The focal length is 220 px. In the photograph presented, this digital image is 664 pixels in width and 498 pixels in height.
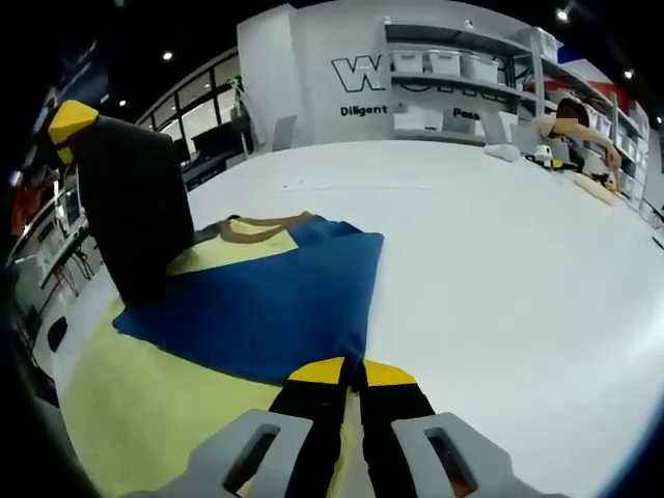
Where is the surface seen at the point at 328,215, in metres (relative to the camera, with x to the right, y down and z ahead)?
(-0.020, -0.058, 0.280)

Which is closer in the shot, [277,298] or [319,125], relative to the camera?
[277,298]

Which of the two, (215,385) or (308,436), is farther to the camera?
(215,385)

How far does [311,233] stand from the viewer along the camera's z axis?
227mm

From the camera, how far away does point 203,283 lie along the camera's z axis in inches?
7.45

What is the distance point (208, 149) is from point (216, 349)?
12.601 feet

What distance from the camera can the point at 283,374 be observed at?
0.11 meters

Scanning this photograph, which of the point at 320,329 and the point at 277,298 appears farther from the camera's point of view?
the point at 277,298

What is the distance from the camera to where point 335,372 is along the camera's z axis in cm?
9.1

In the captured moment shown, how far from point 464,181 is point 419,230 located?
22.6 cm

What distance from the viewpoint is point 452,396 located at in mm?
94

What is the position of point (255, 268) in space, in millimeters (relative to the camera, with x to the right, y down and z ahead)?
(-85, 8, 200)

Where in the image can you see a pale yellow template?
[145,405]

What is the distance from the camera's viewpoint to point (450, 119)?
6.119ft

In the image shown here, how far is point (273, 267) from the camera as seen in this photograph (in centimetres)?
19.7

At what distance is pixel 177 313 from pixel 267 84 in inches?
101.83

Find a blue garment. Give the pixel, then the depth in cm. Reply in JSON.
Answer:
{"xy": [270, 302], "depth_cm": 16.2}

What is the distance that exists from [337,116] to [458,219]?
247.7 cm

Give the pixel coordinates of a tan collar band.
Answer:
[259,225]

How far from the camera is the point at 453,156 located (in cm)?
53.4

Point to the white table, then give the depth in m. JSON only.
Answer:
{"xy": [498, 259], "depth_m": 0.176}
